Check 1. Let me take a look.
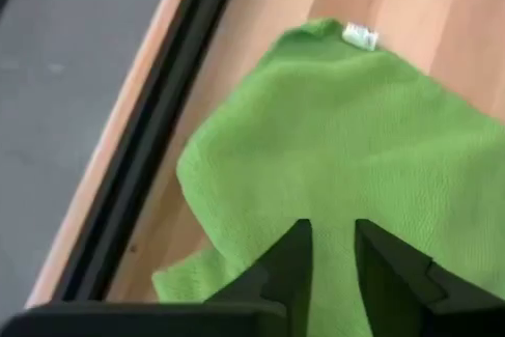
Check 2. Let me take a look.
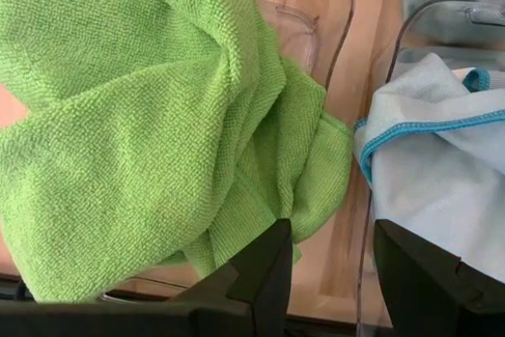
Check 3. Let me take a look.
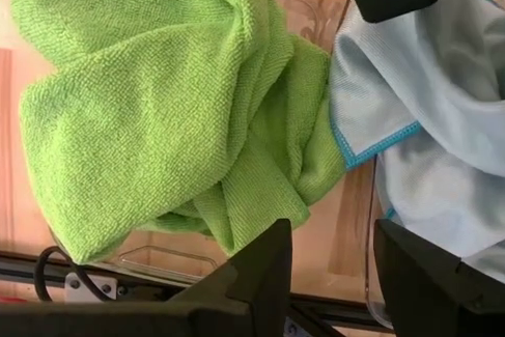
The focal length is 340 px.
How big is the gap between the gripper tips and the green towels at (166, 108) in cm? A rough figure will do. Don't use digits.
eleven centimetres

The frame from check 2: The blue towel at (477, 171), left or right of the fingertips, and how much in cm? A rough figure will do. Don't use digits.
nine centimetres right

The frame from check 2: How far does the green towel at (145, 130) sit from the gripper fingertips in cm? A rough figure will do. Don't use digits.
ten centimetres

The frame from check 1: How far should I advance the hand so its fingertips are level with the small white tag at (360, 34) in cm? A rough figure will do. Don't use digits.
thirteen centimetres

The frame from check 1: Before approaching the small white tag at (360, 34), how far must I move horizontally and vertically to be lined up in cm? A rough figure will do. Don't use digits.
three centimetres right / seven centimetres up

